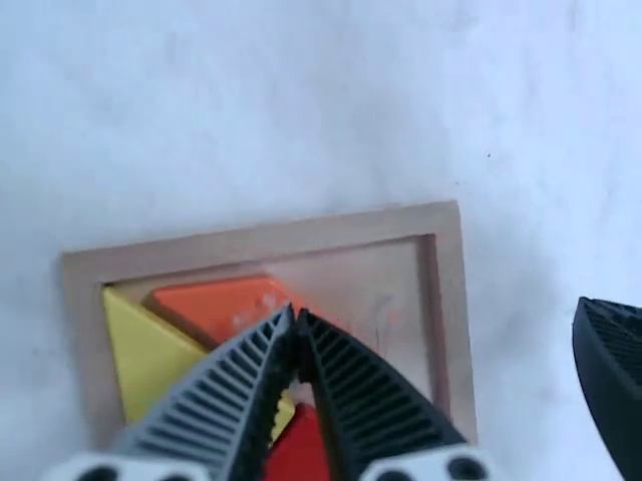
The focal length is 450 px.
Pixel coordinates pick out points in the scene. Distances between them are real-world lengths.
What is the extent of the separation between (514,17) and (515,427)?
0.494 ft

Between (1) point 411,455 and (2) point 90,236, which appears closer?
(1) point 411,455

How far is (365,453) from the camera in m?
0.079

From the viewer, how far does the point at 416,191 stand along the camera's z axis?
15.7cm

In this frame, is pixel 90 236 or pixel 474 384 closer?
pixel 90 236

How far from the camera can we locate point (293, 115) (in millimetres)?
145

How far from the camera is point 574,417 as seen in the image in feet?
0.590

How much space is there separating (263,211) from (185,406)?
2.80 inches

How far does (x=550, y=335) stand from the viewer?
174 millimetres

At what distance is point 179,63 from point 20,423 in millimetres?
117

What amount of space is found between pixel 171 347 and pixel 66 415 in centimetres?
3.9

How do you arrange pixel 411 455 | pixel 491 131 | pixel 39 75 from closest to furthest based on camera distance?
pixel 411 455 → pixel 39 75 → pixel 491 131

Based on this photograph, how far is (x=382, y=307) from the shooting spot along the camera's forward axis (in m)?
0.156

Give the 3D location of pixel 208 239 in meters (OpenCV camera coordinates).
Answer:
(-0.034, 0.000, 0.138)

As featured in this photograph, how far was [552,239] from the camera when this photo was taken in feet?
0.560

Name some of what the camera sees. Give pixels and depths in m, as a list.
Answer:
- tray [451,302]: 0.159 m

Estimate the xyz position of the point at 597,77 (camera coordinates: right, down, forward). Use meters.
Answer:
(0.103, -0.061, 0.170)

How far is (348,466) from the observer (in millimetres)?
77
